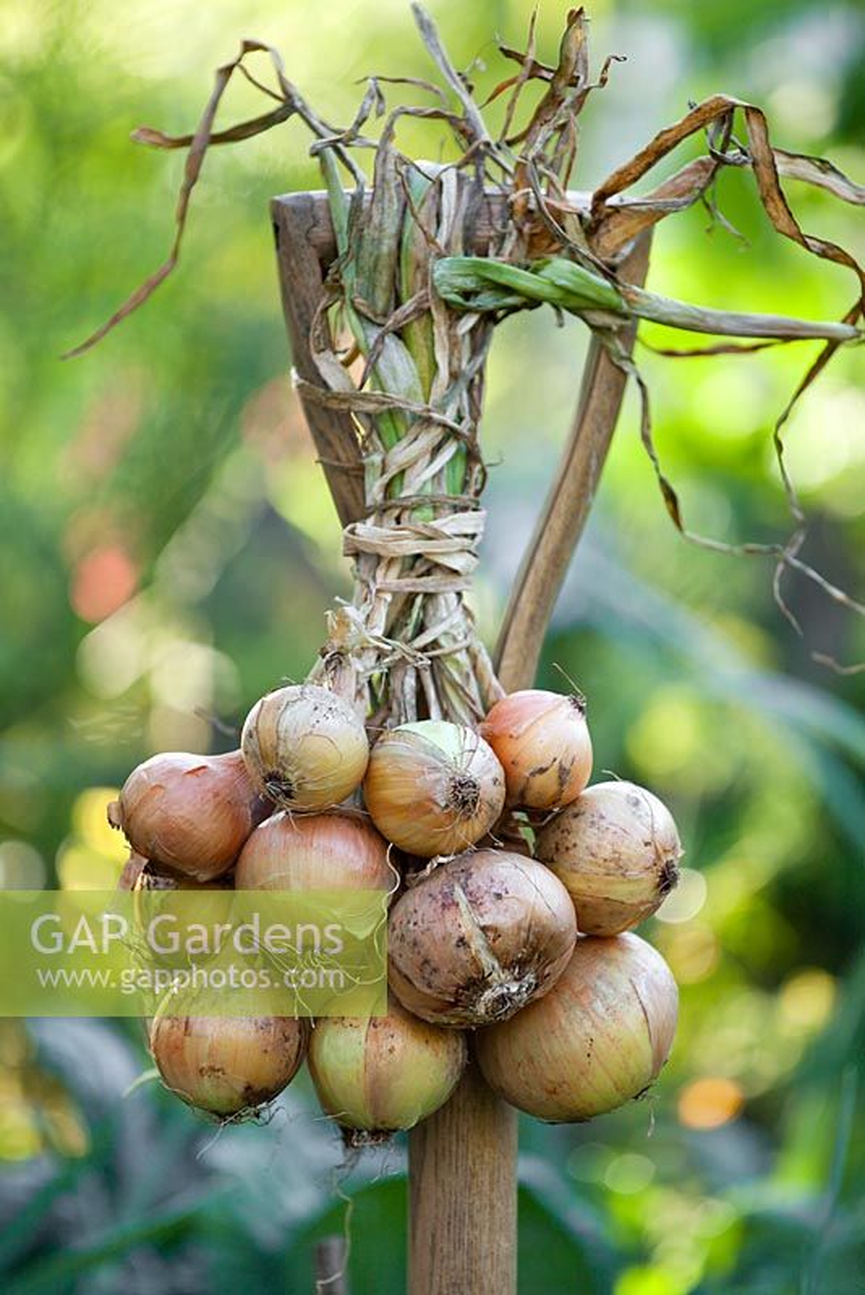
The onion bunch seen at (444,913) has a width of 19.1 centimeters.
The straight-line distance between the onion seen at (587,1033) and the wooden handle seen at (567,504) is 20.6 centimeters.
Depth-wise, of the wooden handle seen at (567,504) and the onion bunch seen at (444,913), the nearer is the onion bunch.
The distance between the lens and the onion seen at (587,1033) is 65.6 centimeters.
